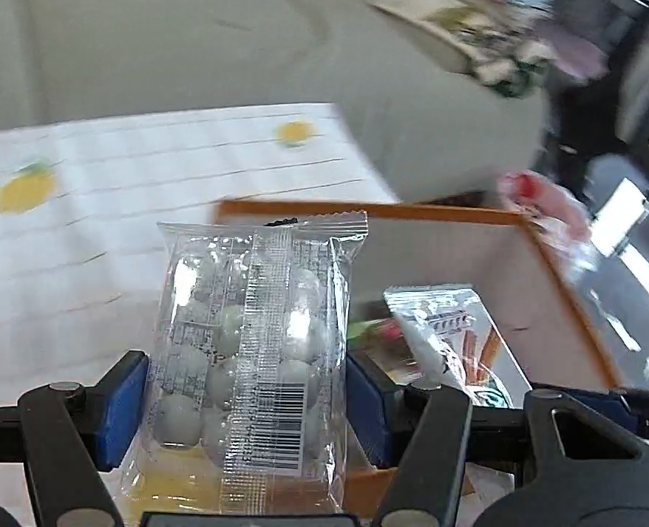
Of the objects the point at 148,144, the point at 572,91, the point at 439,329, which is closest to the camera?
the point at 439,329

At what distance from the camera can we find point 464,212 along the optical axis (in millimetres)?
467

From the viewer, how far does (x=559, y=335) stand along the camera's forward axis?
454mm

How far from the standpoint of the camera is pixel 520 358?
49.6cm

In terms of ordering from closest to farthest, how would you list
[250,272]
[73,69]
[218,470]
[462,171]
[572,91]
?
1. [218,470]
2. [250,272]
3. [73,69]
4. [462,171]
5. [572,91]

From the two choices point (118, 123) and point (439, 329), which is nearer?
point (439, 329)

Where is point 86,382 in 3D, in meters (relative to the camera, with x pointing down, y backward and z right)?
(0.090, -0.373, -0.173)

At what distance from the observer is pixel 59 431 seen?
0.080 metres

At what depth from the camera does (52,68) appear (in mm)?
621

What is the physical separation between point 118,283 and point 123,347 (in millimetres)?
62

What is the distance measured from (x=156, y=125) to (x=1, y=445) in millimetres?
564

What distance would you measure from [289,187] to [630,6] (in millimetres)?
1035

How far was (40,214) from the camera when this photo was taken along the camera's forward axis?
18.01 inches

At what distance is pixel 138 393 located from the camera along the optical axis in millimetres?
125

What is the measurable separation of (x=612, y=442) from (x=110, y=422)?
0.093 m

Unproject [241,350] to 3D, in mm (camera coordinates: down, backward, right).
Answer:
(22, -139, -21)

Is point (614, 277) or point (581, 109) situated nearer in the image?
point (581, 109)

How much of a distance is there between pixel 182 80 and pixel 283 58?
0.173 metres

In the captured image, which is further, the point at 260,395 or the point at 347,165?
the point at 347,165

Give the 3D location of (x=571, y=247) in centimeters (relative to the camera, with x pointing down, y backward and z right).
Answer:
(-2.4, -99.7, 48.0)

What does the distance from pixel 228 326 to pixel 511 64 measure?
1037 mm

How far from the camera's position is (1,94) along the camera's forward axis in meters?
0.558

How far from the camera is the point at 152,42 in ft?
2.302
